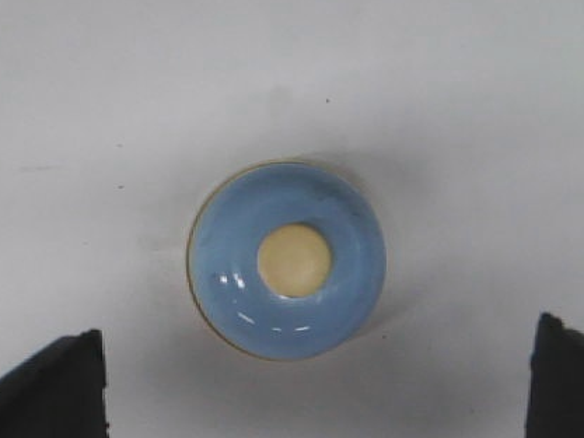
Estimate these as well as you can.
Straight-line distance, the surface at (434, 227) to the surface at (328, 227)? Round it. 5 cm
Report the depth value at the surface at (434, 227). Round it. 23 cm
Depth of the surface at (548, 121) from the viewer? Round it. 24 cm
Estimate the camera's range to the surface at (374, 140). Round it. 23 cm
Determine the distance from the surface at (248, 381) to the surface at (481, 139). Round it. 11 cm
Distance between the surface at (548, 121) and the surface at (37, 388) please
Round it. 20 cm
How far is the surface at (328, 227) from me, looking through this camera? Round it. 20 cm
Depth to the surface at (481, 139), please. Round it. 24 cm
